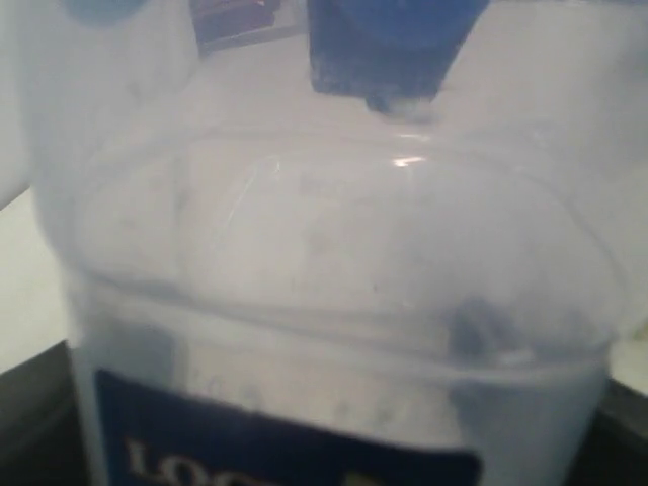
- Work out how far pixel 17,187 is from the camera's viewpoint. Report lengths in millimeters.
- Somewhere near 494 millimeters.
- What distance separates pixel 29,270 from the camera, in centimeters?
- Roughly 35.6 centimeters from the viewpoint.
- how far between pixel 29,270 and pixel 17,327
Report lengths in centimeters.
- The distance is about 6.8 centimeters.
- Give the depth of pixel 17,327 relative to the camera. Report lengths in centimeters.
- Estimated at 30.0 centimeters.
